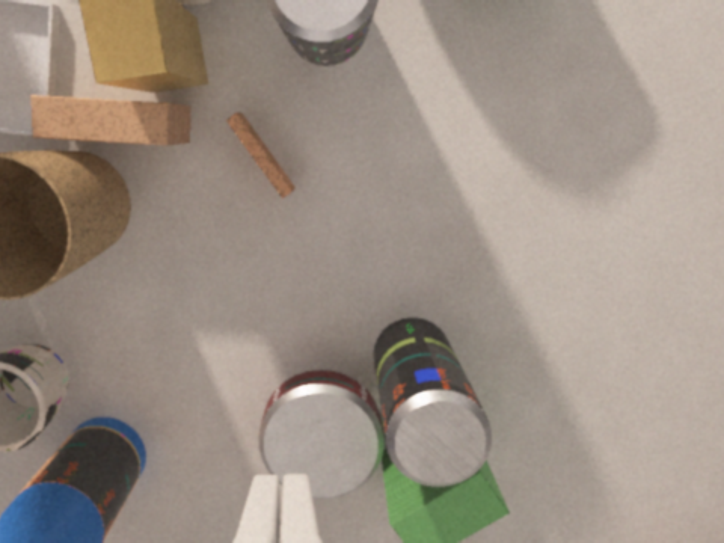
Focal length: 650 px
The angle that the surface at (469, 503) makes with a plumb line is 90°.
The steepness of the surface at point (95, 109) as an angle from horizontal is 0°.
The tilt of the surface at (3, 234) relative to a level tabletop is 88°.
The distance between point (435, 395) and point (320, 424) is 13 cm.
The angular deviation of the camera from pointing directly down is 13°.
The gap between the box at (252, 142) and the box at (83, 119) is 3 cm.
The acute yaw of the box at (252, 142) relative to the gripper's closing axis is 55°.
